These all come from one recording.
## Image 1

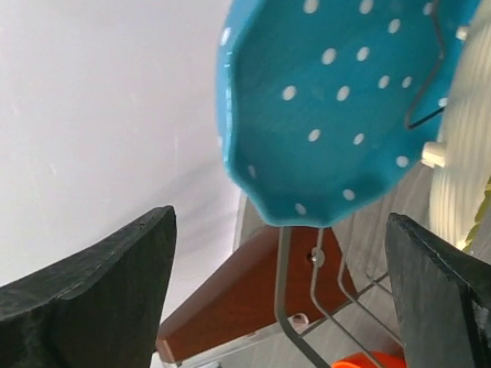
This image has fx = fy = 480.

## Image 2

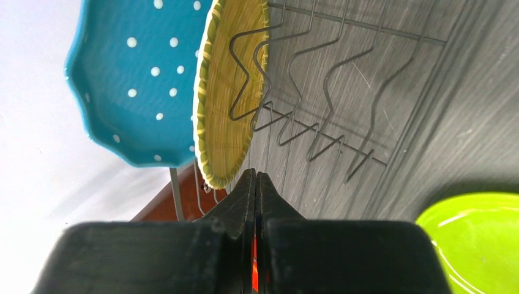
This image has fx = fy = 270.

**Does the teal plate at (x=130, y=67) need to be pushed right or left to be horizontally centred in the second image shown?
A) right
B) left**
A

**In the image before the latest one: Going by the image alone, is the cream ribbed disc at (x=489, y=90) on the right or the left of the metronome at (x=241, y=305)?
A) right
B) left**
A

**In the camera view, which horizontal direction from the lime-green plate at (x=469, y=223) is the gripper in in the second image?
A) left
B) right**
A

